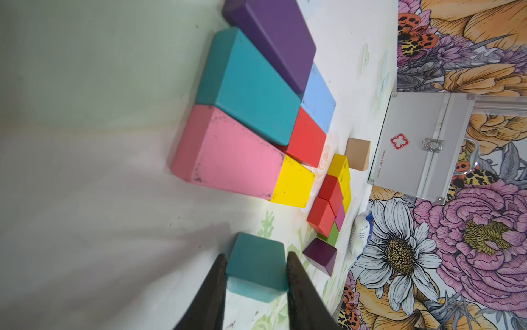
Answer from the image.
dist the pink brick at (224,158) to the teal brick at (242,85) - 0.029 metres
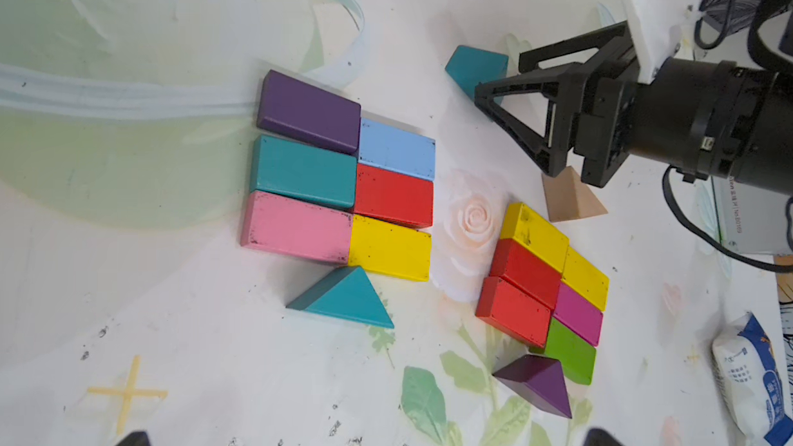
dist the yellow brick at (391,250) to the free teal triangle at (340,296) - 0.052 metres
